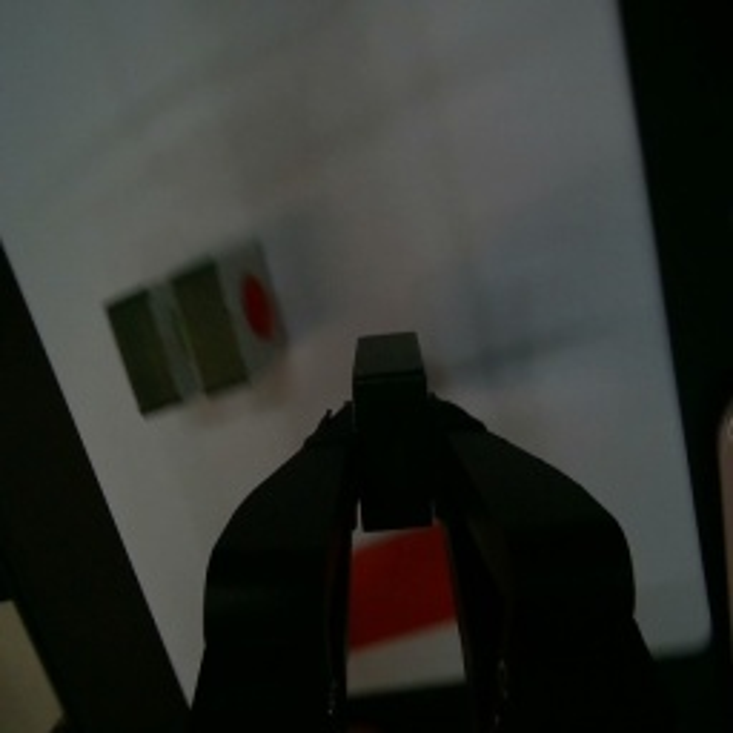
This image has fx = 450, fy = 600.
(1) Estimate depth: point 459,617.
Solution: 10.8 cm
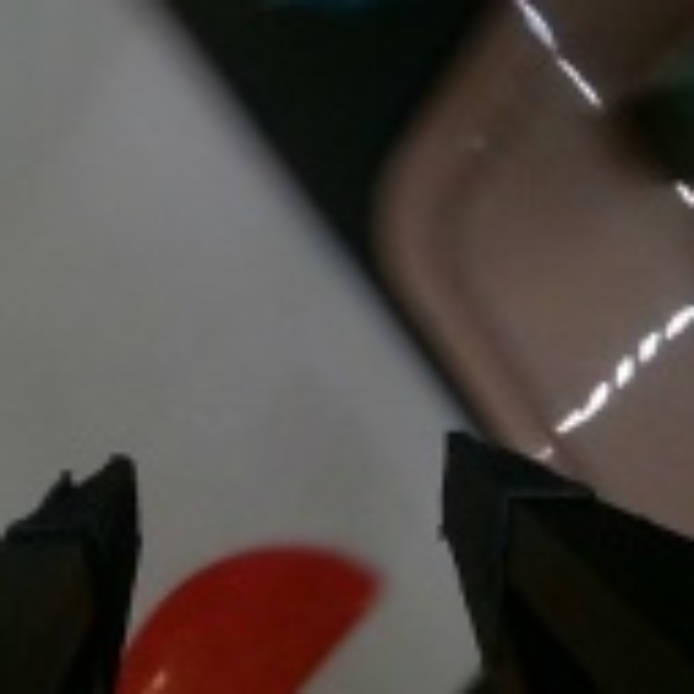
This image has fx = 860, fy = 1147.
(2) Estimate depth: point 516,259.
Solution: 22.7 cm
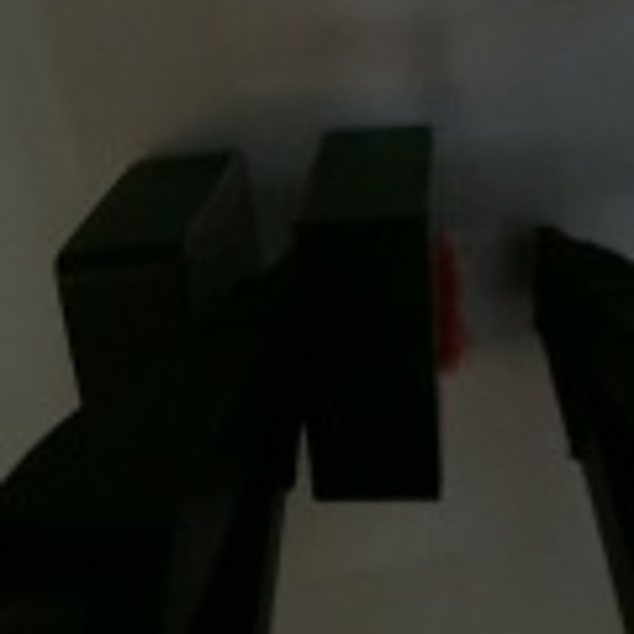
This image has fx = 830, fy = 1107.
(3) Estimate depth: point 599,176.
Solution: 14.9 cm
